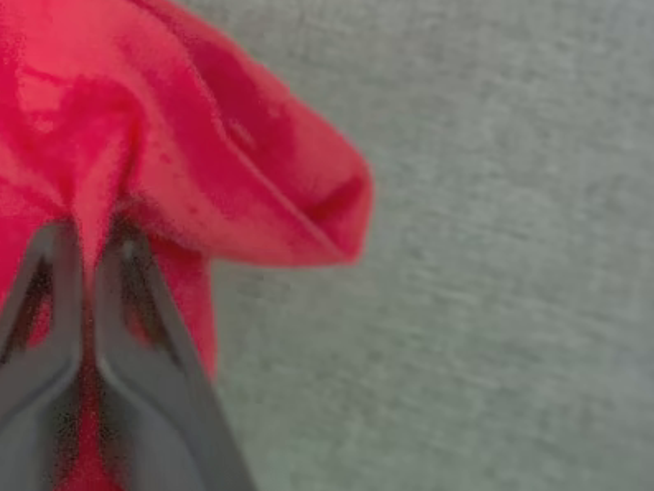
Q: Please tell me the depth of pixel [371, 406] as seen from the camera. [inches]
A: 5.1 in
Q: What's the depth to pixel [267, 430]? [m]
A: 0.126 m
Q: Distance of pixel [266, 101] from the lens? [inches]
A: 4.9 in
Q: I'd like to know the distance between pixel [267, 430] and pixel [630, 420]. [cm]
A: 5.7 cm
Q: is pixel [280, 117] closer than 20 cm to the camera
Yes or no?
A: yes
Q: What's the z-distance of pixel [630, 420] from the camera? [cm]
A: 14.3 cm
